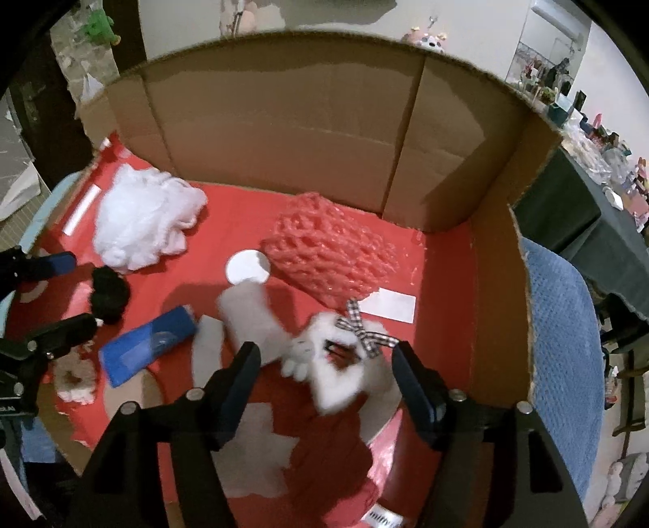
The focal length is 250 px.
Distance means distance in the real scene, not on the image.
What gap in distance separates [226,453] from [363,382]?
0.281ft

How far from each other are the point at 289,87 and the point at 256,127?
0.140 ft

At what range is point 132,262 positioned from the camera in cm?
13.3

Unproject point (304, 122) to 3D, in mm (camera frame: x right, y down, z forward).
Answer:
(-14, -105, 140)

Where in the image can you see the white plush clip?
(341, 362)

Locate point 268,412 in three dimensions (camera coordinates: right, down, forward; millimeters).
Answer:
(-32, 75, 126)

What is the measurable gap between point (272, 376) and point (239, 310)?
0.144ft

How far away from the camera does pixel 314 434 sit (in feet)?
0.34

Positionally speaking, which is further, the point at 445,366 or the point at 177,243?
the point at 177,243

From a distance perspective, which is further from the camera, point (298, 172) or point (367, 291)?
point (298, 172)

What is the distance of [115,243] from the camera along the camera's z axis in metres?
0.12

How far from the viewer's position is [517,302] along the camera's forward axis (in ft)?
0.30

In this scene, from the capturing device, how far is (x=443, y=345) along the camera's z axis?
0.459 feet

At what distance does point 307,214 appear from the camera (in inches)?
4.87

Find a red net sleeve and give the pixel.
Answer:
[333,252]

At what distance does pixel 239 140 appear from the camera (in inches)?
6.43

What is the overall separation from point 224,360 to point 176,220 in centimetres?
9.9

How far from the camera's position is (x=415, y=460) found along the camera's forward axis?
11.0 cm

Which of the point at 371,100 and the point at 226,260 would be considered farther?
the point at 226,260
